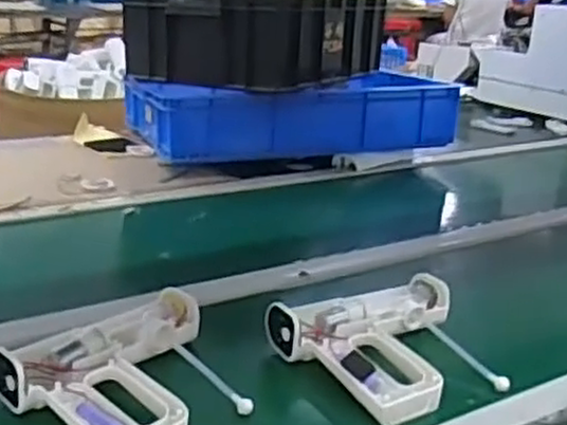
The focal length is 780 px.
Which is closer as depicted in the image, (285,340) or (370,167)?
(285,340)

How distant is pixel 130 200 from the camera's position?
122.2 cm

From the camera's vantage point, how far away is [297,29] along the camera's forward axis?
4.405ft

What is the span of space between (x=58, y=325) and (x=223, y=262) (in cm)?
35.2

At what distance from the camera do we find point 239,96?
4.475 ft

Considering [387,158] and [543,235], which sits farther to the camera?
[543,235]

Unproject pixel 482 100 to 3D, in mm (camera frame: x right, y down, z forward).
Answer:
(537, -301, 2143)

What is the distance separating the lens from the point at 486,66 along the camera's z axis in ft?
7.02

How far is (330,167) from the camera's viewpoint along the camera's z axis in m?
1.48

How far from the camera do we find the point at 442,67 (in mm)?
2220

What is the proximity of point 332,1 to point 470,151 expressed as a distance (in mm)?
823

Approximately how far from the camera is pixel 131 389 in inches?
26.47

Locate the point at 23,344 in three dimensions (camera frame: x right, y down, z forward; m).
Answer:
(-0.242, 0.123, 0.712)

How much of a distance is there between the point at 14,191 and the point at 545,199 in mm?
1326

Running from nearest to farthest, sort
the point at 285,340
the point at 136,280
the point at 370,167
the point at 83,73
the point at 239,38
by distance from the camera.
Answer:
the point at 285,340 → the point at 136,280 → the point at 239,38 → the point at 370,167 → the point at 83,73

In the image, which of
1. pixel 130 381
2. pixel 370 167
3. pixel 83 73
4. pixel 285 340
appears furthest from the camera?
pixel 83 73

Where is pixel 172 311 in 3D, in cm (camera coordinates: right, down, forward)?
(-11.4, 10.2, 79.8)

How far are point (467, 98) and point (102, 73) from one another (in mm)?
1223

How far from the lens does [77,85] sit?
8.544 feet

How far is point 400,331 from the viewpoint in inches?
32.79

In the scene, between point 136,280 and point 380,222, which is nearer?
point 136,280

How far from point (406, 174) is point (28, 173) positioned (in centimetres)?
74.2

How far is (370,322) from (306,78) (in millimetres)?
687
